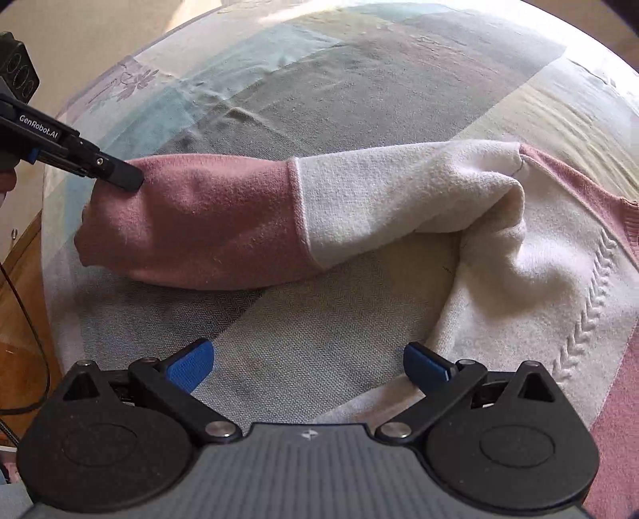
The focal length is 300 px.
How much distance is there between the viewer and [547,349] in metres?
0.138

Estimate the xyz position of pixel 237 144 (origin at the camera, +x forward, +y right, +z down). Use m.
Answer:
(0.259, -0.069, -0.124)

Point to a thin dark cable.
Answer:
(24, 311)

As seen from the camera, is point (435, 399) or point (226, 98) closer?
point (435, 399)

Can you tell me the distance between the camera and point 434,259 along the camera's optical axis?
0.177 m

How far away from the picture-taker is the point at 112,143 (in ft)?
1.093

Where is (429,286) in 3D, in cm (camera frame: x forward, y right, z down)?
(17.0, 7.3, 0.7)

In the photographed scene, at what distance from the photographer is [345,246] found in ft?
0.513

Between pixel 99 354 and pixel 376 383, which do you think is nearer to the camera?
pixel 376 383

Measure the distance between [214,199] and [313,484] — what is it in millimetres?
153

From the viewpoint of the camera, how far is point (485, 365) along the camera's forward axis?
14.4cm

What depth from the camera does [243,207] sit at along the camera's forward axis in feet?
0.526

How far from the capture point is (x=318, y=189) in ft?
0.518

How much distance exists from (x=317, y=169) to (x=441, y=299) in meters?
0.105

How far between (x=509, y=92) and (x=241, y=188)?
1.065 ft

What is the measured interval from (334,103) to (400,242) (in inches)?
6.73

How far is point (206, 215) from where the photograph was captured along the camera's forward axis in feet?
0.537

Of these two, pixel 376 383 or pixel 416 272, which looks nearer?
pixel 376 383
